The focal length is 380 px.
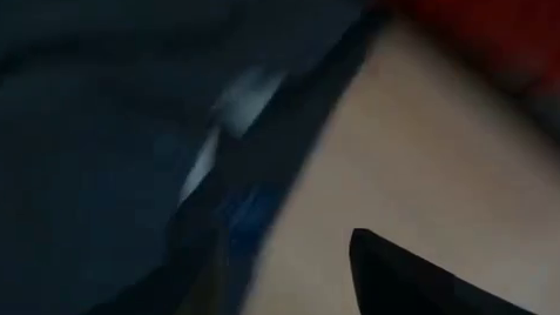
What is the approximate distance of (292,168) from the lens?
0.256 m

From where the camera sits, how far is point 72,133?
24.5 cm

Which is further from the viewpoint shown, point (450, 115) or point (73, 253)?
point (450, 115)

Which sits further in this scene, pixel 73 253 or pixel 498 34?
pixel 498 34

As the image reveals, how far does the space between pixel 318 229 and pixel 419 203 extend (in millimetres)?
71

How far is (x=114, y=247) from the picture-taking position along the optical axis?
21.5 centimetres

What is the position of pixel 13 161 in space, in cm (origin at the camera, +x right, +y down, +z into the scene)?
(-17.0, 0.2, 23.0)

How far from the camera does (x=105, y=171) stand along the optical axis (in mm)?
236

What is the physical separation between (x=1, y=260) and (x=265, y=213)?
155 mm

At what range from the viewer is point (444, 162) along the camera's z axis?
0.274 metres

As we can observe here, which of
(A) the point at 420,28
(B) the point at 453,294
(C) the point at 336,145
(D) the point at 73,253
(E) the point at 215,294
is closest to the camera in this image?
(B) the point at 453,294

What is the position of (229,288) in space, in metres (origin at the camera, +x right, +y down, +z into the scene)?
(-0.029, 0.075, 0.212)

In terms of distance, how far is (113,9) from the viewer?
295 mm

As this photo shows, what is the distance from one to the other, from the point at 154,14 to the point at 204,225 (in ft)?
0.576

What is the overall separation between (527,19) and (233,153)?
20.5cm

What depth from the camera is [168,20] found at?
0.297 metres

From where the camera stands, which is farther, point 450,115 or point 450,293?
point 450,115

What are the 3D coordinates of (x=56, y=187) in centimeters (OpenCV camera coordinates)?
(-13.9, 1.8, 22.7)

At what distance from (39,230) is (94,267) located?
0.136 feet

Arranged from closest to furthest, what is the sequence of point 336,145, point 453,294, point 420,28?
point 453,294 → point 336,145 → point 420,28

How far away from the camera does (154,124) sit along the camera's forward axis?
10.12 inches

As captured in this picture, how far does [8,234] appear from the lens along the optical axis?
209 mm

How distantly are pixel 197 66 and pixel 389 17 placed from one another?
169 mm
